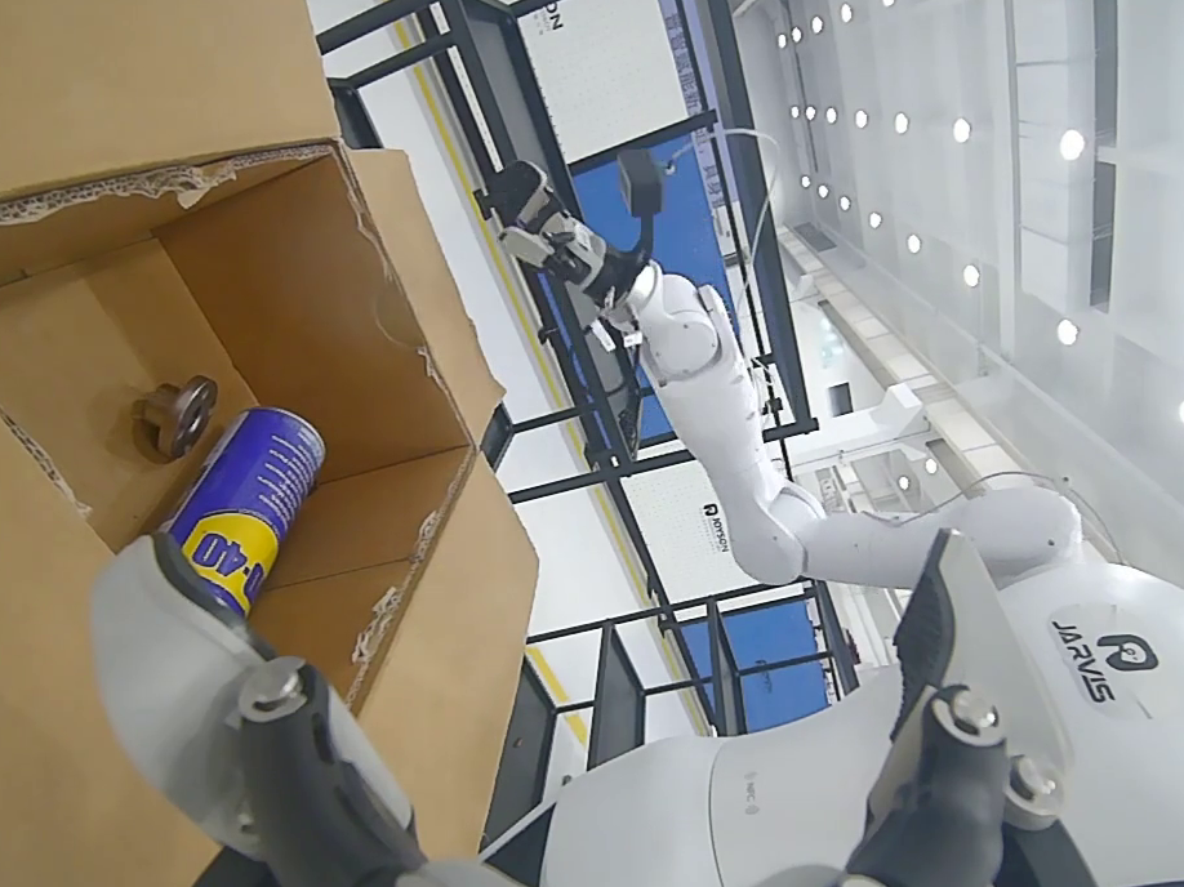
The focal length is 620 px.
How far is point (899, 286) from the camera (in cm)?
631.7
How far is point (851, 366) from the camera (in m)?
6.283
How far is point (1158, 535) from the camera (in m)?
4.400
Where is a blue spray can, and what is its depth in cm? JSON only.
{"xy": [245, 503], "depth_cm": 37.1}
